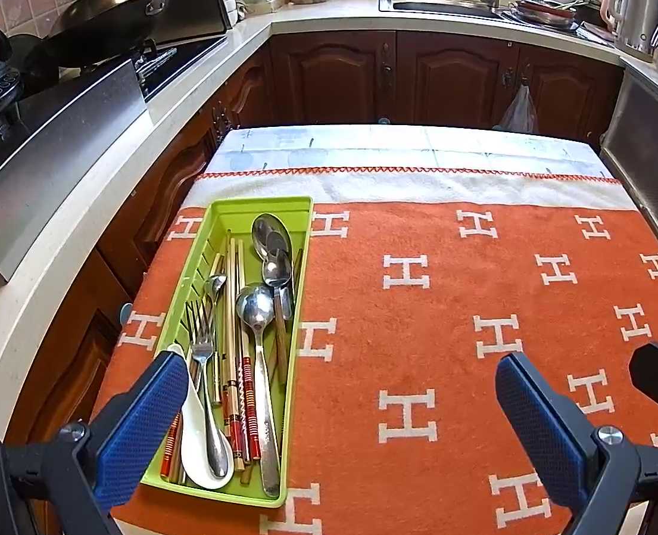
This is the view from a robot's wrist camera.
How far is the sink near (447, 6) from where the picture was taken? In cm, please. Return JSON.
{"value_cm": 101}

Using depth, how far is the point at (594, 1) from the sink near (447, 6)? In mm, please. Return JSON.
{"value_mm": 622}

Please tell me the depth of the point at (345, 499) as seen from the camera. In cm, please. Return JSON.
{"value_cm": 23}

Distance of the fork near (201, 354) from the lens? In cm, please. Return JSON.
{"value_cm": 31}

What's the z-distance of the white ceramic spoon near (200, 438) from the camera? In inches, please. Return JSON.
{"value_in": 10}

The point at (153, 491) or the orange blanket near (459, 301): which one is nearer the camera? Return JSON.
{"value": "point at (153, 491)"}

